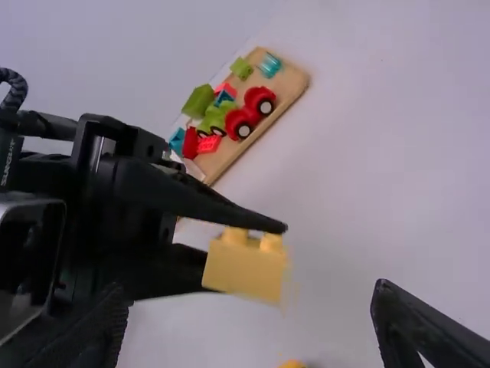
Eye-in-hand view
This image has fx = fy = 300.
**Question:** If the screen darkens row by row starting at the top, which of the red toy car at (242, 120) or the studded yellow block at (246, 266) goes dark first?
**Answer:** The red toy car.

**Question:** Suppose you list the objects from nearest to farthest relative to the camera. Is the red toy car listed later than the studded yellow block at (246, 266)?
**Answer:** Yes.

